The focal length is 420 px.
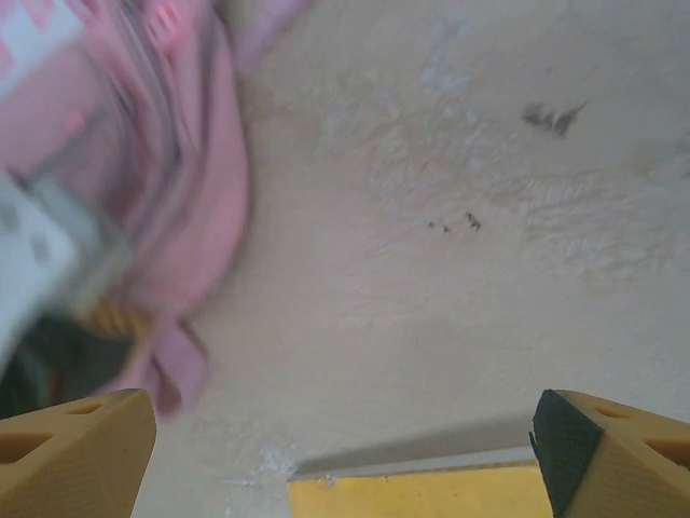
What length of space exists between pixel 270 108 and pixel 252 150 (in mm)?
34

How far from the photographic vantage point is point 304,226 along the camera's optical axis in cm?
28.7

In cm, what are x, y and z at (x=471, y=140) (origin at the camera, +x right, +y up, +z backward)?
(7.7, 7.2, -25.9)

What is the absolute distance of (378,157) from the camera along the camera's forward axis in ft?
0.910

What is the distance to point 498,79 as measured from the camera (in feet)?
0.850

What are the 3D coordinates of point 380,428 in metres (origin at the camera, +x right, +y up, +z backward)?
(0.020, -0.101, -0.248)

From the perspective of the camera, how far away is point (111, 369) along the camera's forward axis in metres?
0.211

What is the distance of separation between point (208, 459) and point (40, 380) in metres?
0.137

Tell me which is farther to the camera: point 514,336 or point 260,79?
point 260,79

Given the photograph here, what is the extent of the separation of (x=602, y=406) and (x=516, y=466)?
5.48 inches

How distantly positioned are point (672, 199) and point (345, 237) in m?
0.182

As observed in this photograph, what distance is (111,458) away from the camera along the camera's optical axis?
0.079m

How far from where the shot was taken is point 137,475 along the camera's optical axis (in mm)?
88

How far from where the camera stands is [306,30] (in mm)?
313

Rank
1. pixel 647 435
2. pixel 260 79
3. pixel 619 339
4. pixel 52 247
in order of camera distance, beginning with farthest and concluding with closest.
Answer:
pixel 260 79
pixel 619 339
pixel 52 247
pixel 647 435

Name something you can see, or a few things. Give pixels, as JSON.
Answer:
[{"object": "backpack", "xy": [162, 183]}]

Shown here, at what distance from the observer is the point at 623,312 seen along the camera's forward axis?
21.7 centimetres

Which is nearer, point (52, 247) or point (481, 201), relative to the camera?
point (52, 247)
